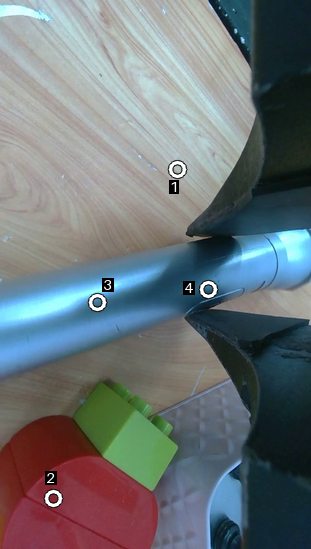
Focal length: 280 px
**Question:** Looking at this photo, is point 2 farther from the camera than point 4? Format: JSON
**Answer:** {"value": false}

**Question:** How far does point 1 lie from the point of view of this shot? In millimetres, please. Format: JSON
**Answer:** {"value_mm": 158}

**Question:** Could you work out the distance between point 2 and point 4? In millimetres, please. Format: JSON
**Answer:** {"value_mm": 91}

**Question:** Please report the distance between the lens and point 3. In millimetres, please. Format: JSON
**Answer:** {"value_mm": 99}

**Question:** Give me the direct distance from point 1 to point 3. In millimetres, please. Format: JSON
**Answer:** {"value_mm": 95}

